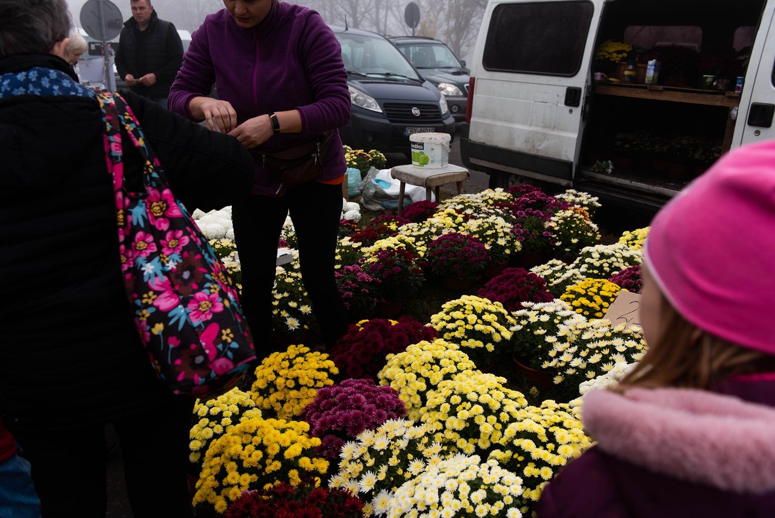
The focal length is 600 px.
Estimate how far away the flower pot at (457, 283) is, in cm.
449.6
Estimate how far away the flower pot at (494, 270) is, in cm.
472.3
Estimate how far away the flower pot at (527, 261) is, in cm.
504.3
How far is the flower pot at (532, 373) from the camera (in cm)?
319.9
